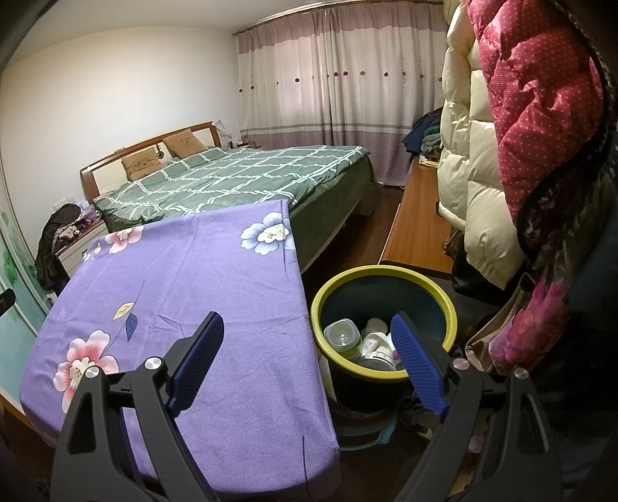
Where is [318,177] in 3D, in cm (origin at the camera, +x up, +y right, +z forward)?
(44.2, 7.2, 135.0)

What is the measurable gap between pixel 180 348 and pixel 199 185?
171.1 centimetres

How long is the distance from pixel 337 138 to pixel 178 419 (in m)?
3.108

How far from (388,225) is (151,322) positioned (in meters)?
2.013

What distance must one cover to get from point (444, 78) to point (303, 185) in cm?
100.9

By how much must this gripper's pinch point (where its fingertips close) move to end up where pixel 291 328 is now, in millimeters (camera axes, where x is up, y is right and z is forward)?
(-54, -19, 143)

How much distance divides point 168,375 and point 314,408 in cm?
16.5

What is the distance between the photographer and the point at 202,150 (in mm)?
2490

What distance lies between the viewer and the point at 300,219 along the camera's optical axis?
43.90 inches

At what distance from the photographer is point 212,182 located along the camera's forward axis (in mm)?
1555

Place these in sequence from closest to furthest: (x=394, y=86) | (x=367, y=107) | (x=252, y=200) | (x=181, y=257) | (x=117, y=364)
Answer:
(x=117, y=364), (x=181, y=257), (x=252, y=200), (x=394, y=86), (x=367, y=107)

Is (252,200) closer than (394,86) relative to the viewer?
Yes

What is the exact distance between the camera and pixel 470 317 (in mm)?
560

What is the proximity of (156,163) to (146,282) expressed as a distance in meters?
2.297

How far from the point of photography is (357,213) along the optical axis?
7.398 feet

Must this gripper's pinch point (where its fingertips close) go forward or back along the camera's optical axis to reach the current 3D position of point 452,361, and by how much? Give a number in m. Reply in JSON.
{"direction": "back", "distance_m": 0.060}

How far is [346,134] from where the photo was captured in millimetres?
2689

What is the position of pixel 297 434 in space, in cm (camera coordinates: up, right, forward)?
(-16.0, -0.8, 16.4)

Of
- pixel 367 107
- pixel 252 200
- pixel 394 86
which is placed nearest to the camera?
pixel 252 200

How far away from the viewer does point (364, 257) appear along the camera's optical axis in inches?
65.92

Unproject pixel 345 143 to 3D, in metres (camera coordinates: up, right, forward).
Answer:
(1.381, 0.488, 2.759)

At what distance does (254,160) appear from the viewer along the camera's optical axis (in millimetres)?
2020

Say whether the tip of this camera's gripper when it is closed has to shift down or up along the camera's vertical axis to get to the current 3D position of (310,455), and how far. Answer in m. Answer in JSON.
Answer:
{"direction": "down", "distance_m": 0.134}

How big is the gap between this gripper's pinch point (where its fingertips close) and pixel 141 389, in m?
0.094

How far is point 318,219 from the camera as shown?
1274 mm

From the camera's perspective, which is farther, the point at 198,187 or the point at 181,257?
the point at 198,187

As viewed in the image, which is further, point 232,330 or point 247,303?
point 247,303
